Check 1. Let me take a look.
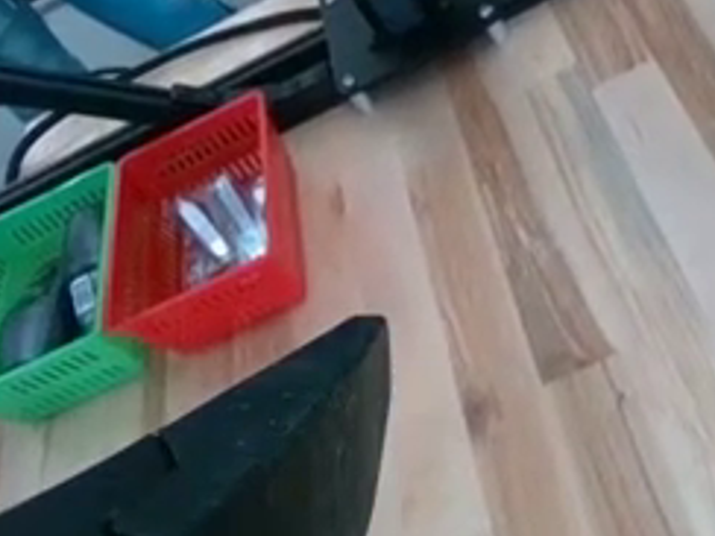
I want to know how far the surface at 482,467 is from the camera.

Approximately 47.0 centimetres.

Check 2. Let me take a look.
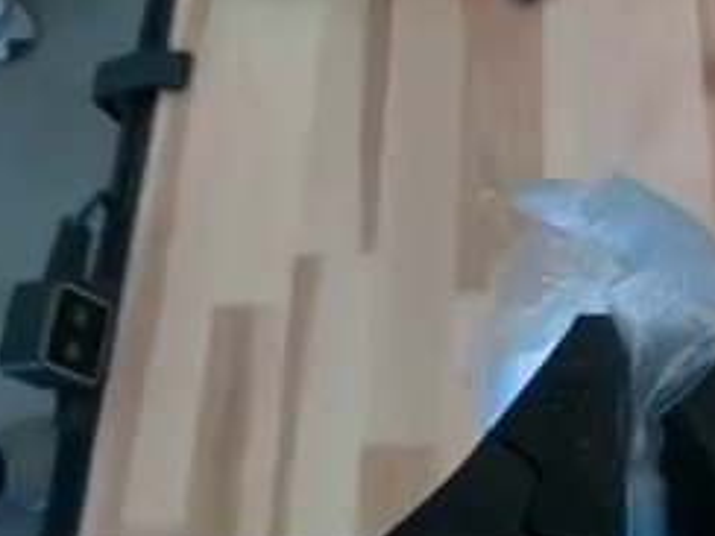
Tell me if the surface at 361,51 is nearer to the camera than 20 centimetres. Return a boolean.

False

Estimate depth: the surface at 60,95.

Approximately 169.3 centimetres.

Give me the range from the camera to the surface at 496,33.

Approximately 53.1 centimetres.

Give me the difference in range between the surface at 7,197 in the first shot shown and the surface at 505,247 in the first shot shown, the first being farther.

Approximately 23.2 centimetres.

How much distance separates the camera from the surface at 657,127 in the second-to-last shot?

Approximately 53.3 centimetres.

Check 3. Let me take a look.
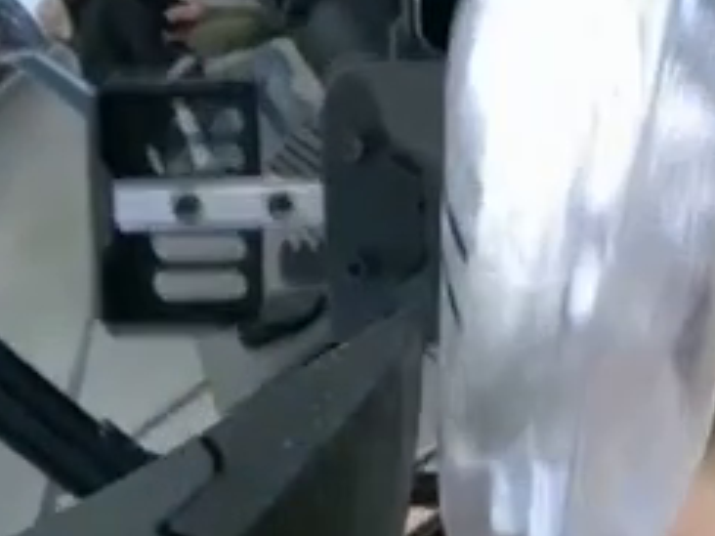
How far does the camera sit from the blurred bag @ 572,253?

Approximately 11.0 centimetres.

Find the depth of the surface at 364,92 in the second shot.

Approximately 54.5 centimetres.

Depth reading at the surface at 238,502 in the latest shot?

Approximately 6.8 centimetres.

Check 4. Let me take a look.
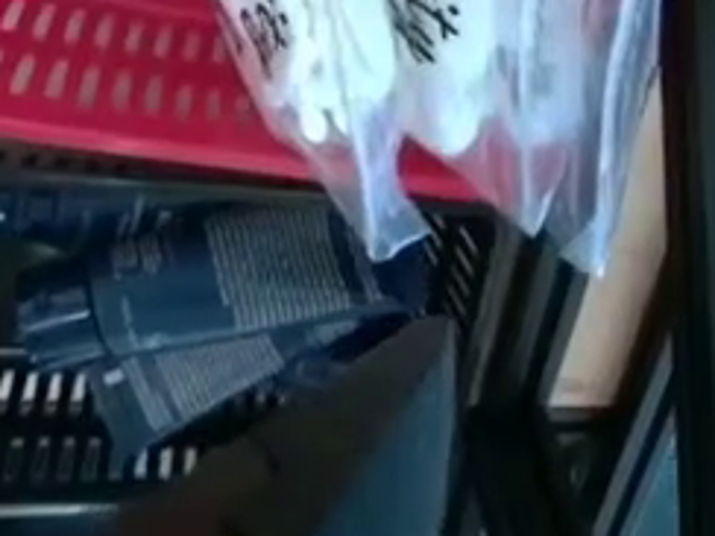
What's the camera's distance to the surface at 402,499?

Approximately 8.5 centimetres.

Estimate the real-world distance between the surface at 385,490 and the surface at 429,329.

Approximately 2.7 centimetres.

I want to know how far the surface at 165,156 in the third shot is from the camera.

Approximately 22.3 centimetres.

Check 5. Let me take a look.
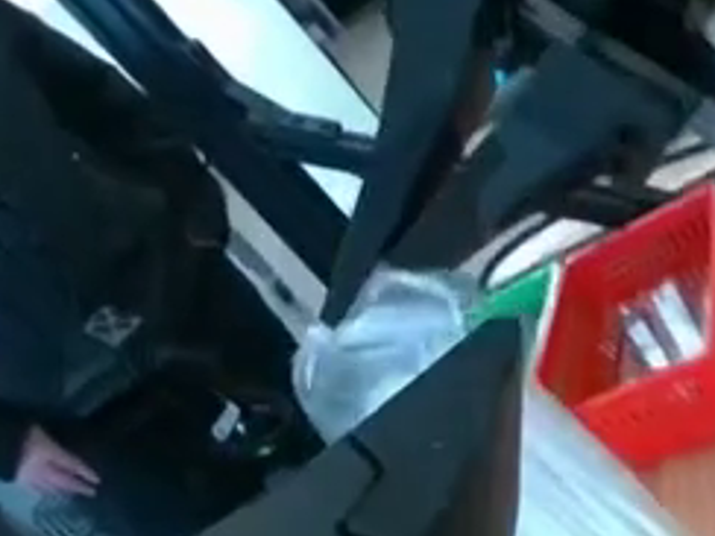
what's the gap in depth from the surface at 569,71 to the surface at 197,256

Approximately 134.6 centimetres.

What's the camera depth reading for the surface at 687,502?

Approximately 43.1 centimetres.

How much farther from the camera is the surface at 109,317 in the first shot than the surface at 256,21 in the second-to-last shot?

40.8 centimetres.

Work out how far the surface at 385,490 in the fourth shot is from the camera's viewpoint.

Approximately 7.9 centimetres.

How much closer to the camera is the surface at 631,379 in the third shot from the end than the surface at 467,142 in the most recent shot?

8.8 centimetres.

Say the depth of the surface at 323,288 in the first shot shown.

Approximately 59.6 centimetres.

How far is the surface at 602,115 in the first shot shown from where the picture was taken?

Approximately 56.1 centimetres.

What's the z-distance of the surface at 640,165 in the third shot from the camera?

Approximately 10.8 centimetres.

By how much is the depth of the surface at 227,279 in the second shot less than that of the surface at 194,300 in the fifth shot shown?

96.4 centimetres.

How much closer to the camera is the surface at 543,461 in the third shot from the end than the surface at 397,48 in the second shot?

43.7 centimetres.

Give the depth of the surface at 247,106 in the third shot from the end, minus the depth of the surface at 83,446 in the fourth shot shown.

-7.6 centimetres.

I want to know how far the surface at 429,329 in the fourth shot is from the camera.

Approximately 10.3 centimetres.

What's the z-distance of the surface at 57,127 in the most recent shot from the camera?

Approximately 145.9 centimetres.

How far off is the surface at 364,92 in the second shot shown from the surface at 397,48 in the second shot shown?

Approximately 3.3 centimetres.

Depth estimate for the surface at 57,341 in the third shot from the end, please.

Approximately 424.5 centimetres.

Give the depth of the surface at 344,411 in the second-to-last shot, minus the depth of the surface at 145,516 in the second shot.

-41.5 centimetres.

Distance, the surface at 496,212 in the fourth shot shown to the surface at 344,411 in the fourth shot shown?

Approximately 17.4 centimetres.

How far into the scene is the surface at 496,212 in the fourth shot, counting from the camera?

Approximately 24.9 centimetres.

